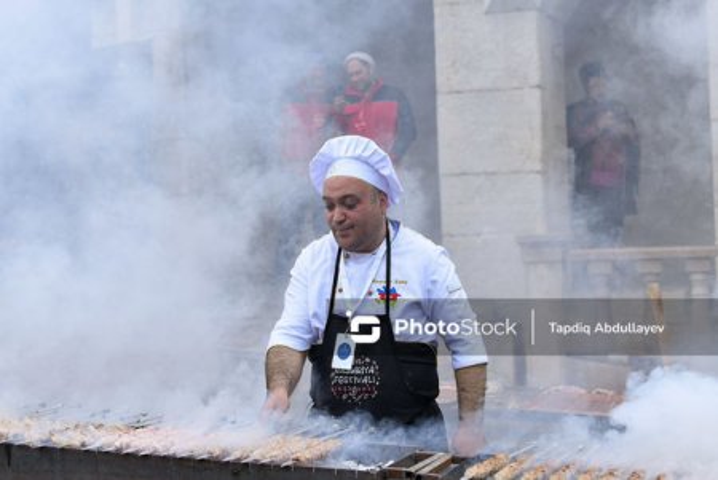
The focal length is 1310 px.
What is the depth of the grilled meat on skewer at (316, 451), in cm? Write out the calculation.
Edges: (291, 459), (341, 443)
Real size ~ 14.3 cm
Size in the image = sqrt((341 - 291)**2 + (459 - 443)**2) = 52 px
Depth = focal length * real size / size in the image = 1310 * 14.3 / 52 = 360.2 cm
